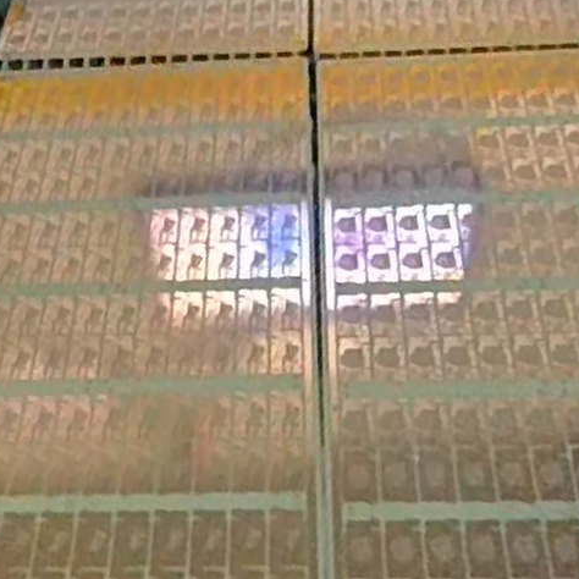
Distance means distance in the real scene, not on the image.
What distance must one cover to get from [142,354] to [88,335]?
0.146ft

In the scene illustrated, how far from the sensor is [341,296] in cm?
64.5

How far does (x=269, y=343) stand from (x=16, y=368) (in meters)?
0.181

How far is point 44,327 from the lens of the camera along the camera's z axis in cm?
63.7

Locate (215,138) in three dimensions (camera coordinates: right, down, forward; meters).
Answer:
(-0.065, -0.131, 0.752)

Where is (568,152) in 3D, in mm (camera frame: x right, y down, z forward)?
(232, -114, 728)

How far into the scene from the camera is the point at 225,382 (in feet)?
1.979

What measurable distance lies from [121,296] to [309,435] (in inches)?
7.21

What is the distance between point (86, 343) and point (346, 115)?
306 millimetres

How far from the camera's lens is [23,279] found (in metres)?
0.663

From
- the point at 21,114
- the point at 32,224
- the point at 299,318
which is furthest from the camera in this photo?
the point at 21,114

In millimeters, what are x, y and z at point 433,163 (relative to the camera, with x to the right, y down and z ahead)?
(120, -106, 728)

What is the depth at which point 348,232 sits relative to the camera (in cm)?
68.3

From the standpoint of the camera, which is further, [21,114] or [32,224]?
[21,114]

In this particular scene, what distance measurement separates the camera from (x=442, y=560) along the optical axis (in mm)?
526

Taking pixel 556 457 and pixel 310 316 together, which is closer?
pixel 556 457

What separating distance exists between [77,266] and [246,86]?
0.243 meters

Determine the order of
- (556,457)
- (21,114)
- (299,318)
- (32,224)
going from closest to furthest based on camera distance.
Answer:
(556,457) < (299,318) < (32,224) < (21,114)

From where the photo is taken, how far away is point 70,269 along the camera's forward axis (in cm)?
67.0

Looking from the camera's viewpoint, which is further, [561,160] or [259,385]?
[561,160]

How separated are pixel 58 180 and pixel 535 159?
0.401 m

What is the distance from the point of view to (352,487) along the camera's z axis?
557 mm

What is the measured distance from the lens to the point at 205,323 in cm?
63.6
